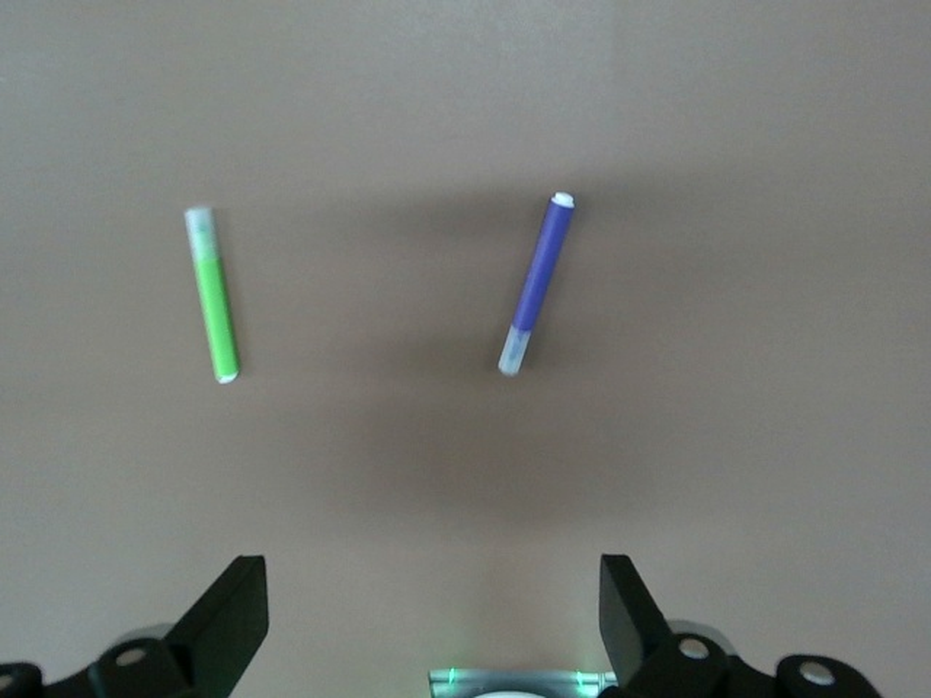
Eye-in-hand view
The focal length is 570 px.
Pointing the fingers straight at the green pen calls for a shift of one hundred seventy-seven millimetres to the left and eighty-five millimetres up.
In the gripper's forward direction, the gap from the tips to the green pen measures two hundred fifty millimetres.
